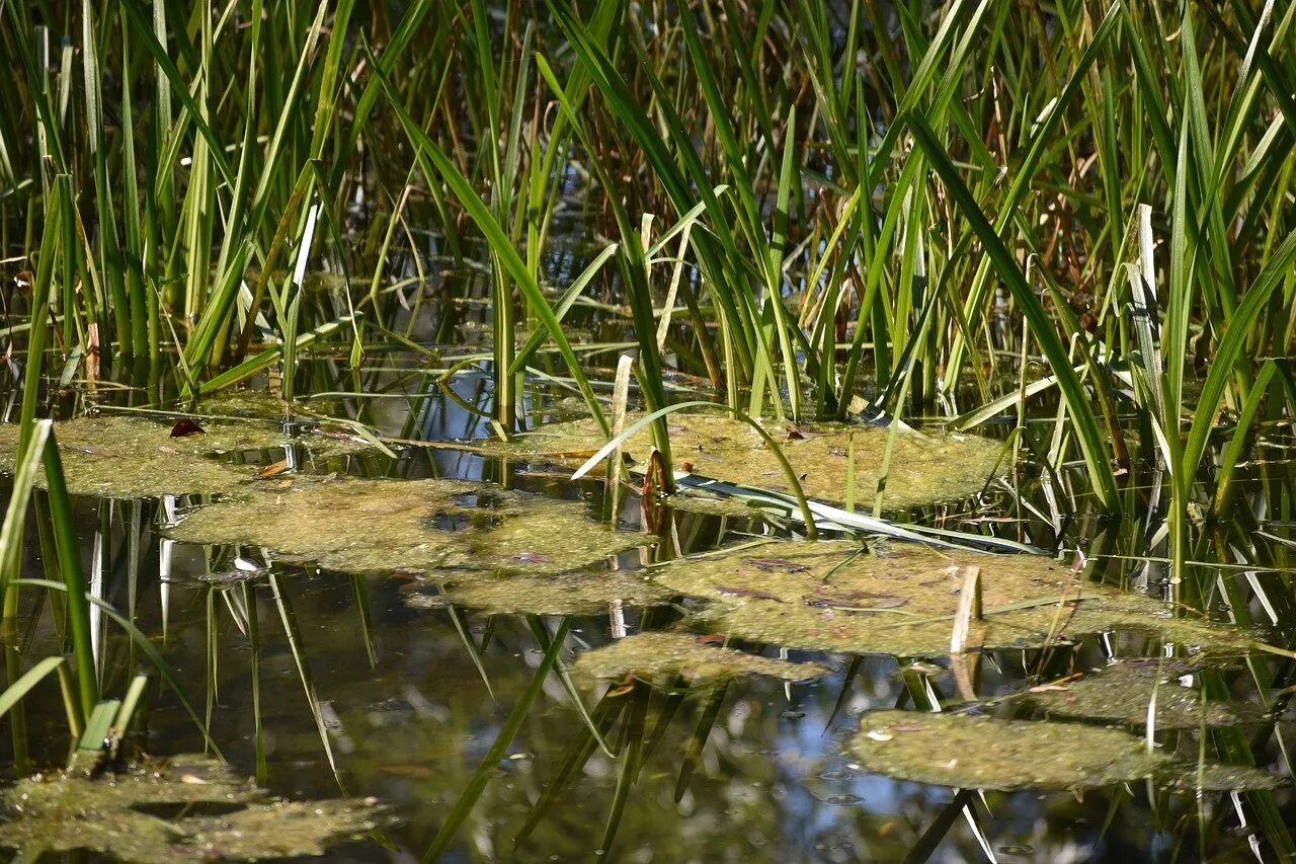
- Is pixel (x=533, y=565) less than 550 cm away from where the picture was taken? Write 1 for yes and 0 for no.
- 1
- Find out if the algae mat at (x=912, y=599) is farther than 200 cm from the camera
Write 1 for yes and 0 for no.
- 1
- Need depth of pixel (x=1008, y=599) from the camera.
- 240 cm
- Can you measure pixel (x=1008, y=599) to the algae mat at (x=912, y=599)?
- 10 cm
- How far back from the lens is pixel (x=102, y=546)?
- 253 cm
